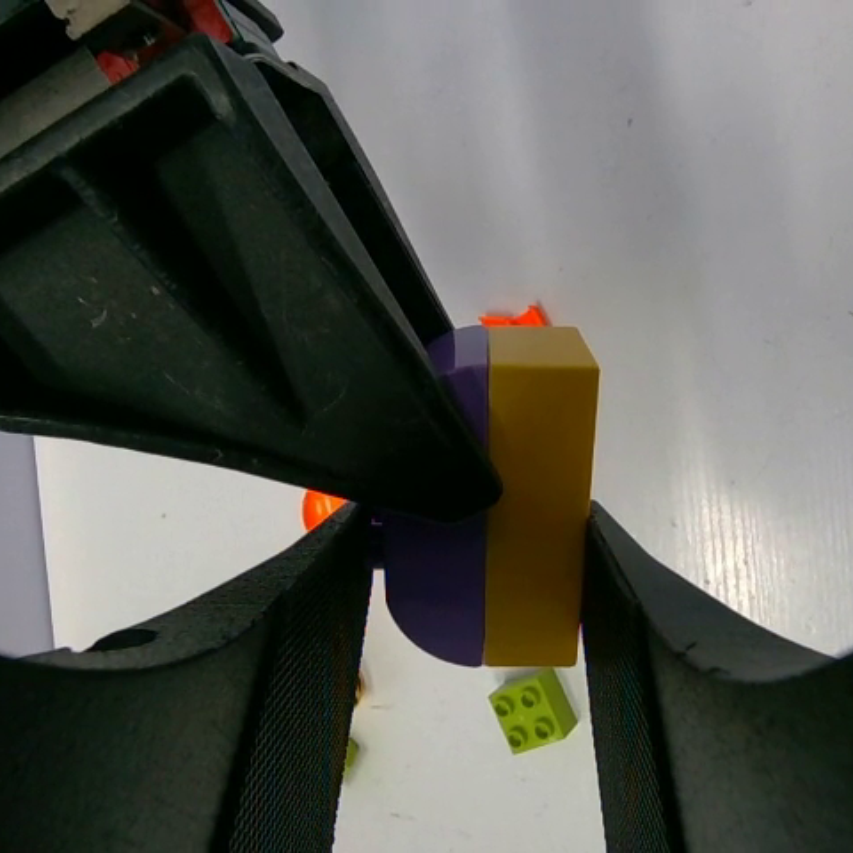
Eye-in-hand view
### Does the lime-green studded brick at pixel (532, 706) have to move farther from or closer to the camera to get to the purple rounded brick at pixel (432, 560)? Return JSON.
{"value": "closer"}

### What vertical direction in the picture is the purple rounded brick at pixel (432, 560) from the lime-green studded brick at pixel (532, 706), up or down? Return JSON.
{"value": "up"}

### To get to the lime-green studded brick at pixel (532, 706), which way along the depth axis does the yellow brick at pixel (544, 368) move, closer to the camera or farther from it? Return JSON.
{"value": "farther"}

